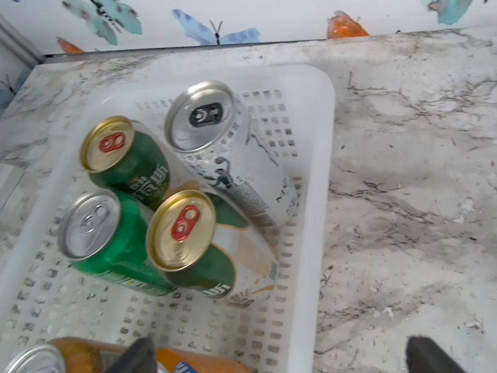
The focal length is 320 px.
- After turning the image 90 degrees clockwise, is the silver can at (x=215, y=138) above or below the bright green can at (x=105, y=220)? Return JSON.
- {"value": "below"}
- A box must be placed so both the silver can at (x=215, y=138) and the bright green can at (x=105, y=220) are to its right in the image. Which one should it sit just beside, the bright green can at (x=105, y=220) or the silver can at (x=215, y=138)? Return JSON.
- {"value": "the bright green can"}
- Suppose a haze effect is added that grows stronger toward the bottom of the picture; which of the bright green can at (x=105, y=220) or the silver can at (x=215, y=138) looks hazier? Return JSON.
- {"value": "the bright green can"}
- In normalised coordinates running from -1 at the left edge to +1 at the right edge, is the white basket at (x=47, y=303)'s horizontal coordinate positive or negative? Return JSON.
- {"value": "negative"}
